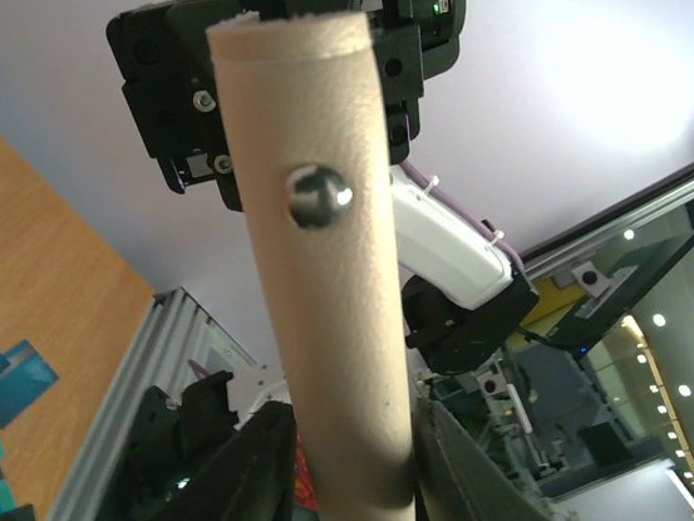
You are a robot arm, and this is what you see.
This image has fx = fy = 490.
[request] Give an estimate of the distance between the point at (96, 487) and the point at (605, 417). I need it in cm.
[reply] I get 379.8 cm.
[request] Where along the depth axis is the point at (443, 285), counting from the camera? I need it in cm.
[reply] The depth is 40.8 cm.
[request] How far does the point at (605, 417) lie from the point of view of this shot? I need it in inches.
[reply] 138.5 in.
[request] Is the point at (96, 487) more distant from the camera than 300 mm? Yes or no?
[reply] yes
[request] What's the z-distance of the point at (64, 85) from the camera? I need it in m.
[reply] Approximately 0.626 m.
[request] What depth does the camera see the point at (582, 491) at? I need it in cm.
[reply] Around 322.6 cm.
